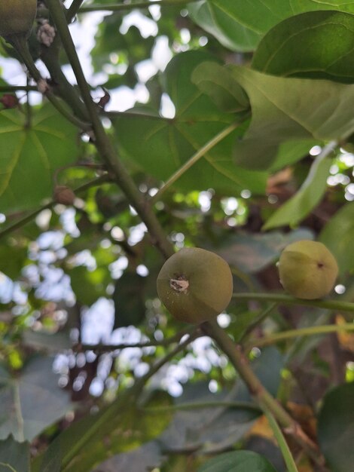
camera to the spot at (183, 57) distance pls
41.5 cm
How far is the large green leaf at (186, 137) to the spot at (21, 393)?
17.9 cm
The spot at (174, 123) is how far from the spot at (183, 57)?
3.7 cm
